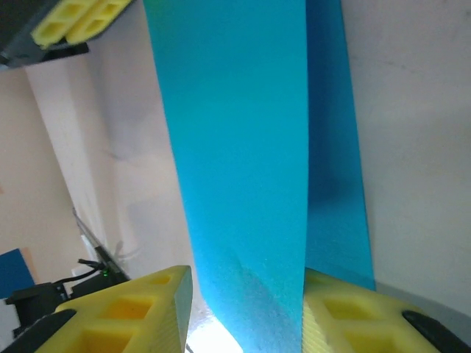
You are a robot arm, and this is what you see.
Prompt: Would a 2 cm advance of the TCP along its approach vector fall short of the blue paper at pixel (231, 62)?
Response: Yes.

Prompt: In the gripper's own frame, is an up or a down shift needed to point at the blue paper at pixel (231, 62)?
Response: Up.

